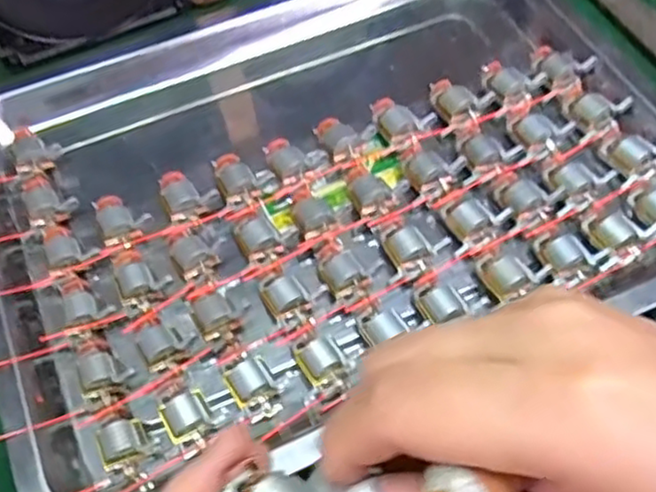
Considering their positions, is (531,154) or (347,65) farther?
(347,65)

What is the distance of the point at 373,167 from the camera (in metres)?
0.36

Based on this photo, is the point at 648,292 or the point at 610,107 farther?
the point at 610,107

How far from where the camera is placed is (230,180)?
13.34 inches

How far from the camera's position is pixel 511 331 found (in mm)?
149

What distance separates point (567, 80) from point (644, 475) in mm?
286

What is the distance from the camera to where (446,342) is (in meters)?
0.15

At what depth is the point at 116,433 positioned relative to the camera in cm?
27.3

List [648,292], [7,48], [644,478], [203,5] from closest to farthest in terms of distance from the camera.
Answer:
[644,478], [648,292], [7,48], [203,5]

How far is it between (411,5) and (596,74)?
0.12 metres

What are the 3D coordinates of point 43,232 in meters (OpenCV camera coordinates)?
(-0.141, -0.006, 0.330)

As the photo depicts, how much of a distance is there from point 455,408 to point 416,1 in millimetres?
354

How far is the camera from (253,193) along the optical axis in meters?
0.34

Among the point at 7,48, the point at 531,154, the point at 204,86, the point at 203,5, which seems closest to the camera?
the point at 531,154

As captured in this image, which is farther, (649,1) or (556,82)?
(649,1)

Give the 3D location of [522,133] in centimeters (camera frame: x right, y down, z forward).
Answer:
(10.0, -5.8, 35.8)

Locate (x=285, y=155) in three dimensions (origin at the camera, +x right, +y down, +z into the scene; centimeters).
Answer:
(-2.2, -4.5, 34.6)

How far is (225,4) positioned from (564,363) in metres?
0.38

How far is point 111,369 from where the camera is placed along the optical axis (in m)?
0.29

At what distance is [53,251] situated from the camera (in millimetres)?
318

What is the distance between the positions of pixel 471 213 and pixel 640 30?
18.1cm

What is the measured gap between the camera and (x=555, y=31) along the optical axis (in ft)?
1.32

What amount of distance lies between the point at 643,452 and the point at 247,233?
219mm
